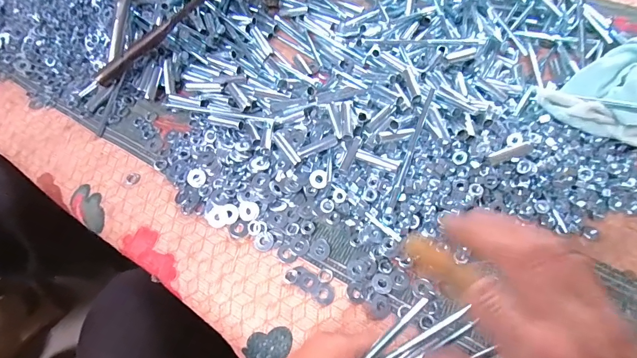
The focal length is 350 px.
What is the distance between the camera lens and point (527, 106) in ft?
1.270

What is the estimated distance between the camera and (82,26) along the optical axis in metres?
0.481

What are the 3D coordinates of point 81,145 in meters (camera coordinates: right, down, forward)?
(-0.269, -0.038, 0.397)

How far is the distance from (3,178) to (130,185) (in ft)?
0.584

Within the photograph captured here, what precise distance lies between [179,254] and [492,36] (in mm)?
445

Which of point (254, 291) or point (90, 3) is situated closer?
point (254, 291)

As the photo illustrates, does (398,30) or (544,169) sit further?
(398,30)

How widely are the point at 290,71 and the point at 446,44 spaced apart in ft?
0.638

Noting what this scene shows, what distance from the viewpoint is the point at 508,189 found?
1.119 feet

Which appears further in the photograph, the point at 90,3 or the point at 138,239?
the point at 90,3

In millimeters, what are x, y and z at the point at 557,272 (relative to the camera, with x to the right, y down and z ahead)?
(123, 48, 180)

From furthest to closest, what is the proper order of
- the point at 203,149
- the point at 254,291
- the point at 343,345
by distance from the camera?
the point at 203,149 → the point at 254,291 → the point at 343,345

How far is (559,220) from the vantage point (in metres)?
0.341

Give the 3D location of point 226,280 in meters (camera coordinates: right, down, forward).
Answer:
(-0.083, 0.092, 0.318)

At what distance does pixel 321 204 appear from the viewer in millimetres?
355

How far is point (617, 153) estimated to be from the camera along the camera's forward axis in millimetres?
369

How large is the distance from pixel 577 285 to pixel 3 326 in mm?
1006

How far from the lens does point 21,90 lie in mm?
451

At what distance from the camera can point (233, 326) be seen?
30.5cm

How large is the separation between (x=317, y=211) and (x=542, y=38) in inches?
15.02

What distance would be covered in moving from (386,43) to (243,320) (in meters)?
0.362

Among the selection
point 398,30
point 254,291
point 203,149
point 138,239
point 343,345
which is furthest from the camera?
point 398,30

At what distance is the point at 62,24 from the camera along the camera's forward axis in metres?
0.479
